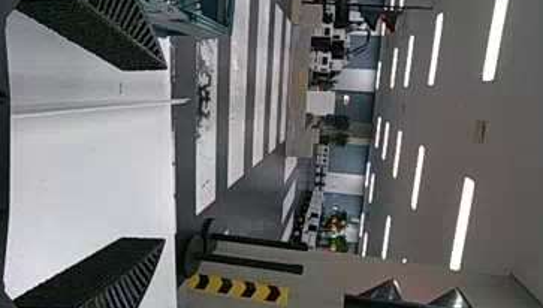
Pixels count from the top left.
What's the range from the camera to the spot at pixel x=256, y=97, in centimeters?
Roughly 407.7cm from the viewpoint.
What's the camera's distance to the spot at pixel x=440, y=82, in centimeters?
The spot at pixel x=440, y=82 sits about 530.1cm away.
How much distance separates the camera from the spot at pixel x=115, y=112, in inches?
Maybe 18.3in.
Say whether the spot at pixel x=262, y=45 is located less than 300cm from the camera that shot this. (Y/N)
N
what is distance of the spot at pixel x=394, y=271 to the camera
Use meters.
It's roughly 2.794m from the lens.
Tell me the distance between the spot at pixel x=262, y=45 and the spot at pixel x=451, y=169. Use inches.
About 122.5in, straight-line.
